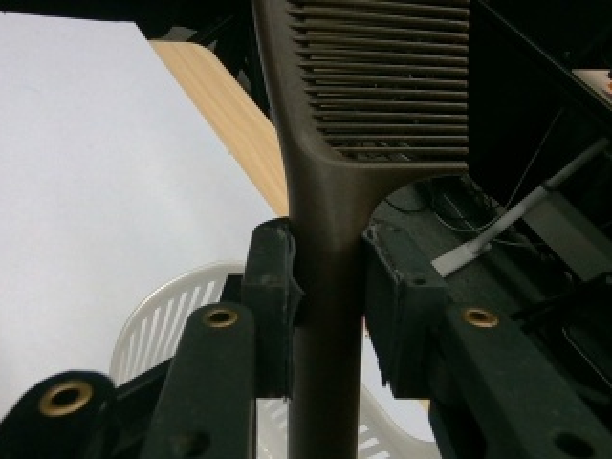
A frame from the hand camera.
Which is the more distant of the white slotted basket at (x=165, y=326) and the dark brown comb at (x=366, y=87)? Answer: Comparing how far the white slotted basket at (x=165, y=326) and the dark brown comb at (x=366, y=87) are from the camera, the farther is the white slotted basket.
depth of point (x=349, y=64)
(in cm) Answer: From the viewpoint of this photo, point (x=349, y=64) is 9.2 cm away.
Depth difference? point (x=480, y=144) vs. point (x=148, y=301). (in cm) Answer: The range offset of point (x=480, y=144) beyond point (x=148, y=301) is 126.4 cm.
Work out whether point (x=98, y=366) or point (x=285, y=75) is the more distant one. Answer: In this photo, of point (x=98, y=366) and point (x=285, y=75), the more distant one is point (x=98, y=366).
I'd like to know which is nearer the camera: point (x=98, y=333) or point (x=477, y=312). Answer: The nearer to the camera, of point (x=98, y=333) and point (x=477, y=312), is point (x=477, y=312).
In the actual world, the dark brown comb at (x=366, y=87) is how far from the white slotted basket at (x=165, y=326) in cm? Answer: Taking depth into account, the dark brown comb at (x=366, y=87) and the white slotted basket at (x=165, y=326) are 13.6 cm apart.
